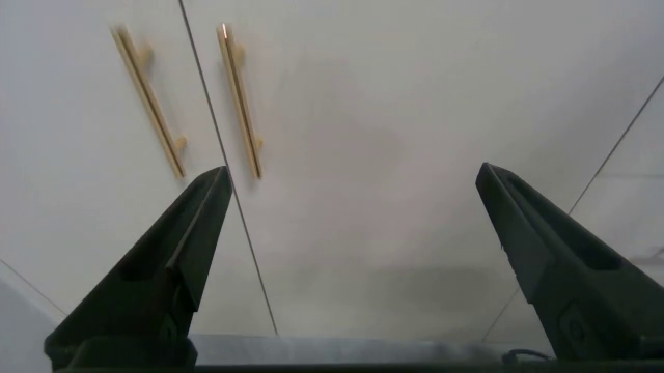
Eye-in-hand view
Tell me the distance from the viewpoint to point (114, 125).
Roughly 0.313 m from the viewpoint.
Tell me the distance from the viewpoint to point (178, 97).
Roughly 0.291 m from the viewpoint.
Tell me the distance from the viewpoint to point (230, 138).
Roughly 0.320 m from the viewpoint.
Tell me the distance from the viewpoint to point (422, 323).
Roughly 0.608 m from the viewpoint.
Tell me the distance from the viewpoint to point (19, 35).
Roughly 0.255 m from the viewpoint.
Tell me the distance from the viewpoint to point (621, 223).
Roughly 0.400 m from the viewpoint.
